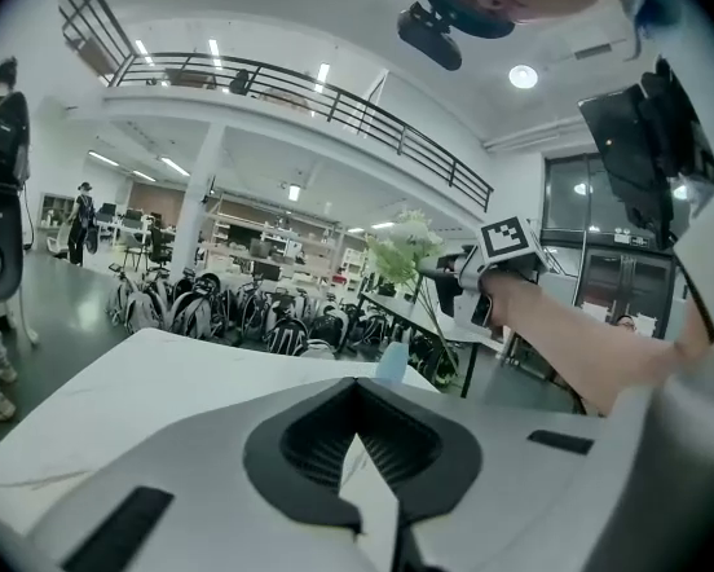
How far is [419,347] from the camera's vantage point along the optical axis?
2.184 m

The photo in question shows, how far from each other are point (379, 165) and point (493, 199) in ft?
9.893

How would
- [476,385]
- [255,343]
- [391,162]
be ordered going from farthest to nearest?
[391,162]
[476,385]
[255,343]

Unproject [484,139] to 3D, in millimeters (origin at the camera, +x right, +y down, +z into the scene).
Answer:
(3033, -3470, 3489)

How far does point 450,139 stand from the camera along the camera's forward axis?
129.11 inches

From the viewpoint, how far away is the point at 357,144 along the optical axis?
2.351m

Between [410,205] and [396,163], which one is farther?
[410,205]

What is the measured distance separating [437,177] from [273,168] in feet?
10.402

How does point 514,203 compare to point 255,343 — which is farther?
point 514,203

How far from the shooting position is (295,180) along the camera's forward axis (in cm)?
380.3

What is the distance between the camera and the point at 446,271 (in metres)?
0.279

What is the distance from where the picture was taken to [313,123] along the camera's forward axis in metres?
2.085

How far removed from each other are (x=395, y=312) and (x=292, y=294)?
56.68 inches

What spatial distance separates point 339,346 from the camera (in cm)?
199.9

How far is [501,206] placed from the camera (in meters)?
3.554

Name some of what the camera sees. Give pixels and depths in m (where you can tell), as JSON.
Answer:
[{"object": "flowers", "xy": [405, 245]}, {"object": "vase", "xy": [392, 363], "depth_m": 0.363}]

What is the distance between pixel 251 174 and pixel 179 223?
2.656 m

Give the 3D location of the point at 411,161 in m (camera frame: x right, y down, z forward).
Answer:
(0.964, -2.175, 2.994)
